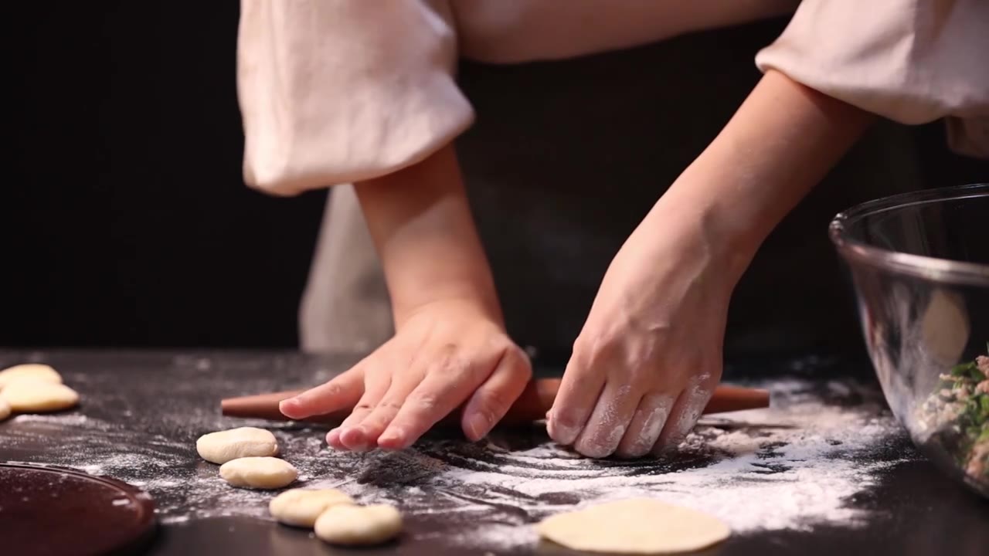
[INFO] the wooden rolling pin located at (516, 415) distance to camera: 87 centimetres
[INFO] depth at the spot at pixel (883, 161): 105 centimetres
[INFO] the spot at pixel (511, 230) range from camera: 110 centimetres
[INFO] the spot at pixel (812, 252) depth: 106 centimetres
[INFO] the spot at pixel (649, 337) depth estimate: 80 centimetres
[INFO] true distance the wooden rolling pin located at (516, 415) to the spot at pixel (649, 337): 10 centimetres
